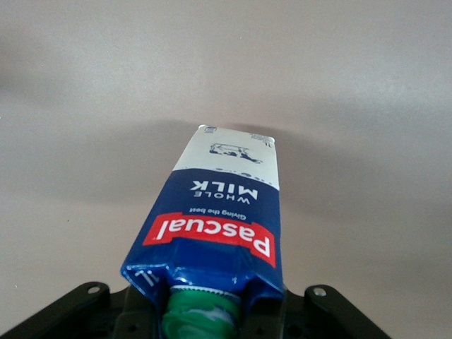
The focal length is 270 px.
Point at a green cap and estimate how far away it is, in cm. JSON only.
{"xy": [196, 314], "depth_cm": 10.5}
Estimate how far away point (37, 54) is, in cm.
33.1
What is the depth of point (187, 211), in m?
0.14
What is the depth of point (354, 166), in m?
0.36
